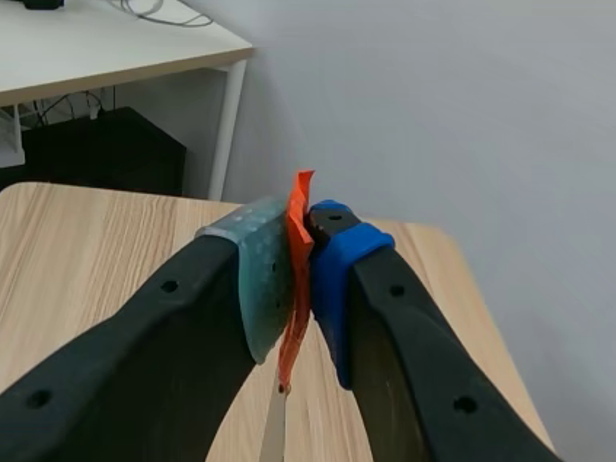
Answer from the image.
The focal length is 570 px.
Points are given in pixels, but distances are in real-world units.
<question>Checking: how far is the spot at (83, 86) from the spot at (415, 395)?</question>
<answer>It's about 1.006 m.</answer>
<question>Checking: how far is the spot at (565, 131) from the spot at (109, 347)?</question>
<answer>It's about 0.892 m.</answer>
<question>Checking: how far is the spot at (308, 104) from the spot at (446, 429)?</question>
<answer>It's about 1.145 m.</answer>
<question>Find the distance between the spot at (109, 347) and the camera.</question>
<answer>0.075 m or so.</answer>
